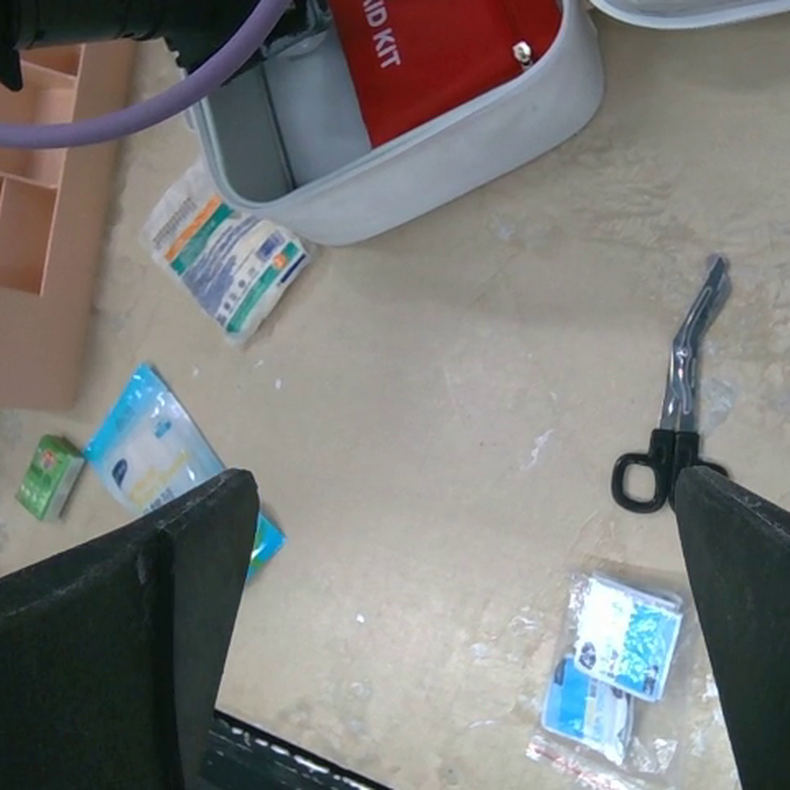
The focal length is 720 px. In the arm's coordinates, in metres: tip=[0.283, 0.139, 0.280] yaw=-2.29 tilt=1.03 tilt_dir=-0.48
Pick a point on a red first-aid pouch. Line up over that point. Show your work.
Red first-aid pouch: at (432, 50)
Going straight down, the gripper lands at: (646, 474)
Offset right in the picture ≈ -0.114 m
Offset up in the picture ≈ 0.253 m
Picture right, in the arm's axes = (cos(yaw), sin(yaw)) = (cos(-2.29), sin(-2.29)) = (-0.659, -0.752)
Picture up, in the arm's axes = (-sin(yaw), cos(yaw)) = (0.752, -0.659)
Move = offset right × picture right + offset up × picture up = -0.114 × (-0.659, -0.752) + 0.253 × (0.752, -0.659) = (0.265, -0.081) m
New position = tip + move = (0.283, 0.139) + (0.265, -0.081) = (0.548, 0.058) m
Length of the move = √(0.265² + (-0.081)²) = 0.277 m
Lined up already (within 0.02 m)? 0.277 ≥ 0.02, so no
